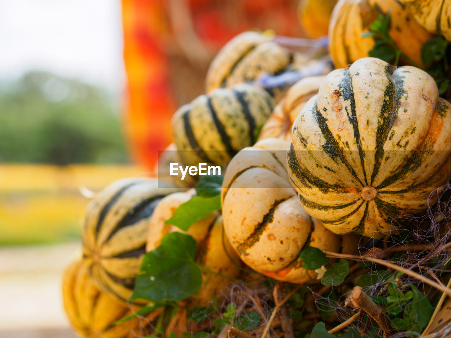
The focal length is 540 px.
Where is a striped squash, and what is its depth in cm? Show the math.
Position in the image: (271, 215)
Edge pixels: (240, 152), (304, 283)
Apparent size = √((304 − 240)² + (283 − 152)²) = 146 px
Actual size ≈ 9.5 cm
Depth = focal length × actual size ÷ apparent size = 540 × 9.5 ÷ 146 = 35.1 cm
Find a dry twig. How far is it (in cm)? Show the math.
Position in the image: (344, 323)
Edge pixels: (329, 333), (360, 313)
Apparent size = √((360 − 329)² + (333 − 313)²) = 37 px
Actual size ≈ 2.1 cm
Depth = focal length × actual size ÷ apparent size = 540 × 2.1 ÷ 37 = 30.6 cm
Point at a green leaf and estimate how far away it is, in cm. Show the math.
Position in the image: (168, 270)
Edge pixels: (146, 299), (194, 239)
Apparent size = √((194 − 146)² + (299 − 239)²) = 77 px
Actual size ≈ 5.6 cm
Depth = focal length × actual size ÷ apparent size = 540 × 5.6 ÷ 77 = 39.3 cm
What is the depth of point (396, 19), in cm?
39.9
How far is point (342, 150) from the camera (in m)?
0.310
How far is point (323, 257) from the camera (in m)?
0.342
